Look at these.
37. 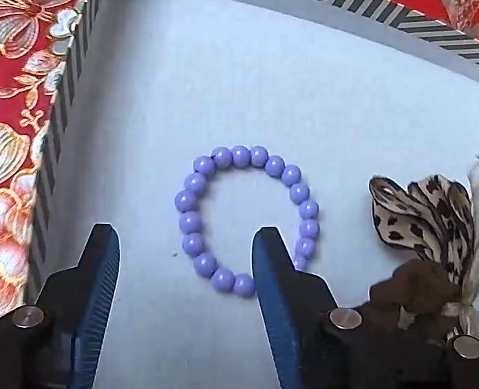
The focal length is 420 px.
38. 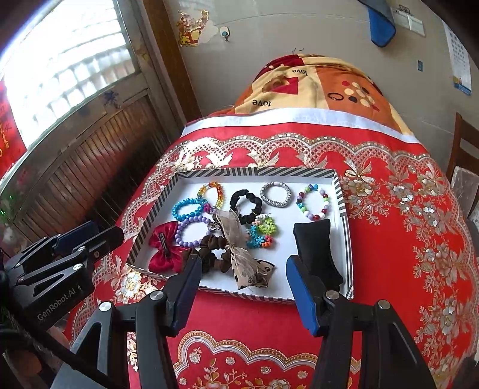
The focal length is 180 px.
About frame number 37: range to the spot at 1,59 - 17 cm.
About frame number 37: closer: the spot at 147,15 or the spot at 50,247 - The spot at 50,247.
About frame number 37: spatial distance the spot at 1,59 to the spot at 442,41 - 27 cm.
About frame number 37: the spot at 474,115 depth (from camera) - 28 cm.
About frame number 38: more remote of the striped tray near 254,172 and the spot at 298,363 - The striped tray near 254,172.
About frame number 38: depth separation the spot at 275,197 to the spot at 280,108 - 9 cm.
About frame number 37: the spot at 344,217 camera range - 21 cm.
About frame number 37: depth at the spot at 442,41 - 26 cm.
